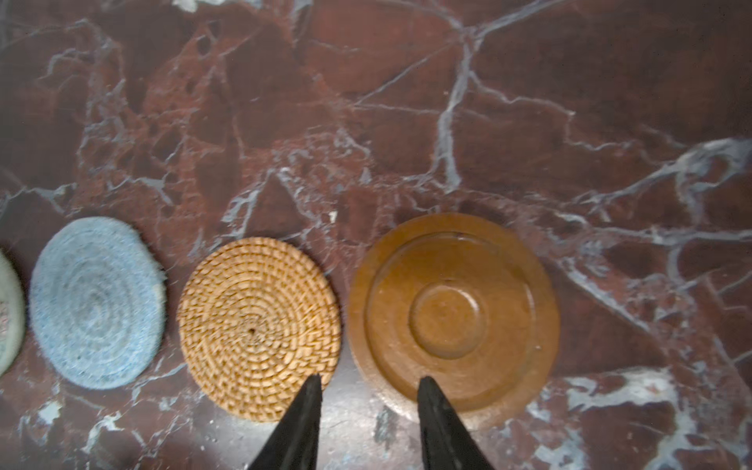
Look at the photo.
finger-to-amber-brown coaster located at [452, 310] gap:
69 mm
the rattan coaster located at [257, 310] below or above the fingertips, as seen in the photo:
above
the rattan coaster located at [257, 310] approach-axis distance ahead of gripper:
66 mm
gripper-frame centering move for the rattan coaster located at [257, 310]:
left 65 mm, down 24 mm
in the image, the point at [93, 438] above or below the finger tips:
below
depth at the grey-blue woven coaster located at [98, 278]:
178 mm
